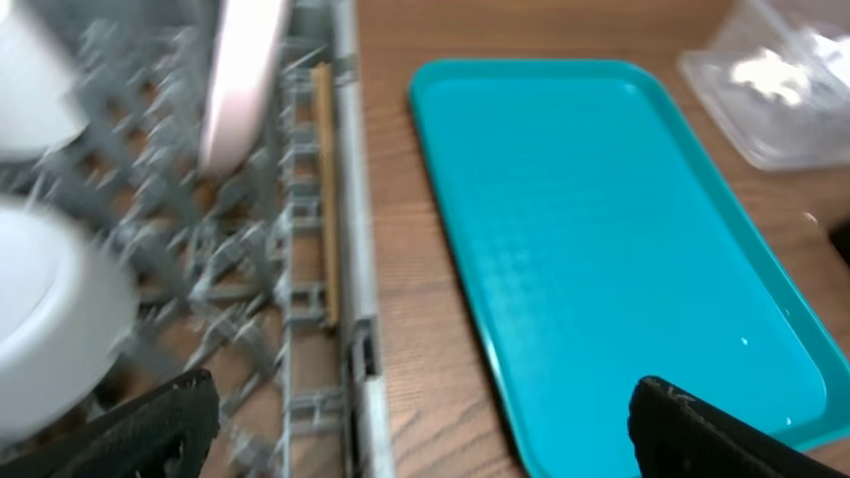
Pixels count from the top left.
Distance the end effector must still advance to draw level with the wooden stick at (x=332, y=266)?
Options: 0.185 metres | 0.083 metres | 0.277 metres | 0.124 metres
0.185 metres

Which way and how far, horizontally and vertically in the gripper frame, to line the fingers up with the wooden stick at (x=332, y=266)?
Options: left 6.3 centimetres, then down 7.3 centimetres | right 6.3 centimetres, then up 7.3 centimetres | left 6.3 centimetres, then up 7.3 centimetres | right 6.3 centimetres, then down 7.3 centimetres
left 6.3 centimetres, then down 7.3 centimetres

